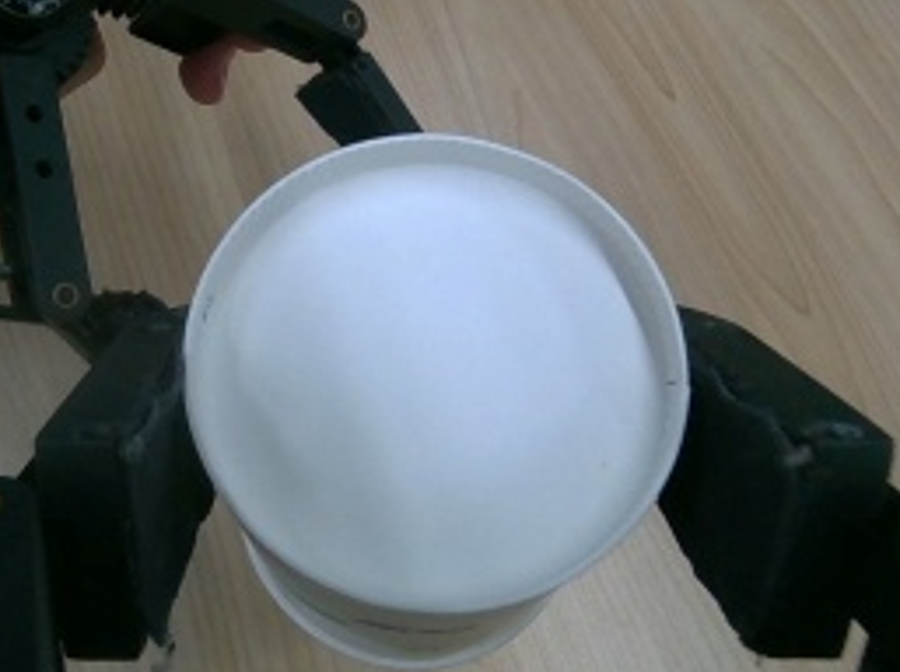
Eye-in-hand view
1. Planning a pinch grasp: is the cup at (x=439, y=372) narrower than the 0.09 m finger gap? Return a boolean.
true
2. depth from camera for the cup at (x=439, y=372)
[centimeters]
8.1 cm
